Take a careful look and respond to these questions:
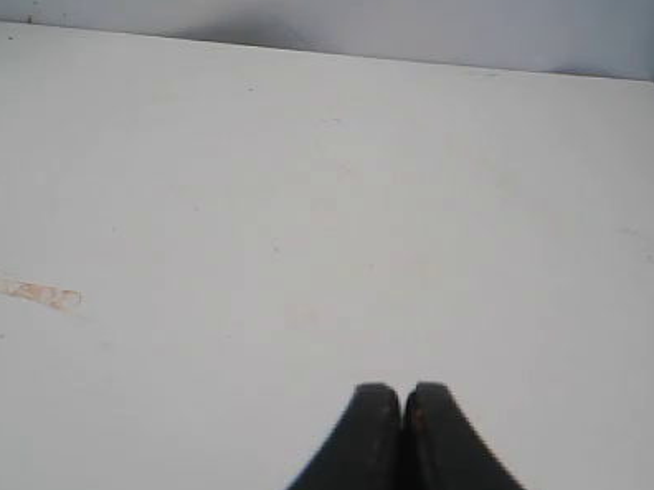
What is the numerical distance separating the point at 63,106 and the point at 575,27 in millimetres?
422

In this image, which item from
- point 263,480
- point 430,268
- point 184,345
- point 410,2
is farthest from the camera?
point 410,2

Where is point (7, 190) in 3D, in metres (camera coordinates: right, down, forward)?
(-0.186, -0.032, 0.495)

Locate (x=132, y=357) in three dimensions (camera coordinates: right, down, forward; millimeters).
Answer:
(-88, 52, 381)

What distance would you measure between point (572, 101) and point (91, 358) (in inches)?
17.91

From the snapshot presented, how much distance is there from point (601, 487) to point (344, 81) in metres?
0.421

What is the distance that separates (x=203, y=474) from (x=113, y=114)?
33.2 centimetres

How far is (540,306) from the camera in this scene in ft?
1.404

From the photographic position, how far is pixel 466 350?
395 mm

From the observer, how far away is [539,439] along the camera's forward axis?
13.70 inches

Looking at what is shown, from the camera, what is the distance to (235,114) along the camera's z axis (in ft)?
1.971

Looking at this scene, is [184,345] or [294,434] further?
[184,345]

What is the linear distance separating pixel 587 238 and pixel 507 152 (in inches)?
4.41

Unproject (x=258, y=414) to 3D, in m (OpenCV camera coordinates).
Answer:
(-0.029, 0.073, 0.354)

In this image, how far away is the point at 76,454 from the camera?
333mm

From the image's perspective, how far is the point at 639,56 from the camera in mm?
703

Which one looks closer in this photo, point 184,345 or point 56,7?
point 184,345

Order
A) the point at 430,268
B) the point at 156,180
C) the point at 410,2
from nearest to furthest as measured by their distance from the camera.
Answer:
the point at 430,268
the point at 156,180
the point at 410,2

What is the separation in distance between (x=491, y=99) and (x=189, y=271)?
328 millimetres

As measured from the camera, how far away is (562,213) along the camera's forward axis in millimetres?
511

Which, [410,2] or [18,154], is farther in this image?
[410,2]

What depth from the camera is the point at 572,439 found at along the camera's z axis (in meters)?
0.349

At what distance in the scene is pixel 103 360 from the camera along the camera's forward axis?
0.378 m
